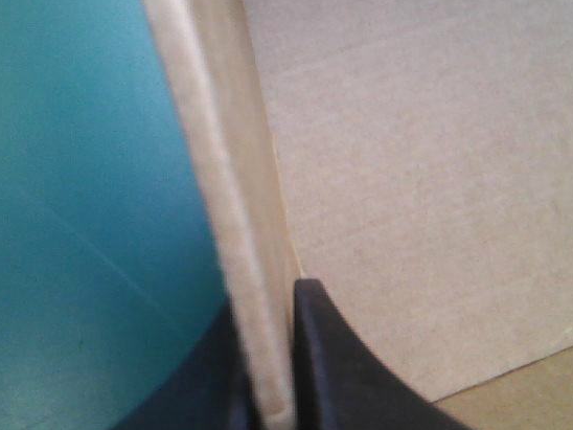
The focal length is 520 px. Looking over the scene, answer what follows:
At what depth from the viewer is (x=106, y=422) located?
23.3 centimetres

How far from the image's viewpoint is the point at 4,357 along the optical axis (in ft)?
0.756

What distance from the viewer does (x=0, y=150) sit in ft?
0.751

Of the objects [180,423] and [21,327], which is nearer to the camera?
[180,423]

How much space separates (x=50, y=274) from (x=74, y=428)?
0.221 ft

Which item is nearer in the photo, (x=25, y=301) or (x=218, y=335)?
(x=218, y=335)

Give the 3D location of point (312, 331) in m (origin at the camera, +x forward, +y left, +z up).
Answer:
(0.093, -0.004, -0.020)

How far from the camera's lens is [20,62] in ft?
0.743

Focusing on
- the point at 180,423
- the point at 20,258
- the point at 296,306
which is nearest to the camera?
the point at 180,423

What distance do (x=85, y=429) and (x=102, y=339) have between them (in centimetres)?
3.9

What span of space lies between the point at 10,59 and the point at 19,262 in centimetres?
9.1

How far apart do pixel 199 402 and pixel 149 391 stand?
0.177m

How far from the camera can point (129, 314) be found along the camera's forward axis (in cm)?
23.4

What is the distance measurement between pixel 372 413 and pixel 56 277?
0.199m

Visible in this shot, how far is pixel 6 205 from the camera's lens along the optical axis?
230mm

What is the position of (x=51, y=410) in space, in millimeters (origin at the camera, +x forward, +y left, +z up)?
(232, 102, -85)

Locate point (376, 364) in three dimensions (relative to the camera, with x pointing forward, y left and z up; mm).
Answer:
(83, -14, -23)

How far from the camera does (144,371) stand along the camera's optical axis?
0.234 meters

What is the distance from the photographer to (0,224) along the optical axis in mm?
230

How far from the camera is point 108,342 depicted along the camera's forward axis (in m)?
0.233

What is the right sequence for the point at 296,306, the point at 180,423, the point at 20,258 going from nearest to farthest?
the point at 180,423 < the point at 296,306 < the point at 20,258
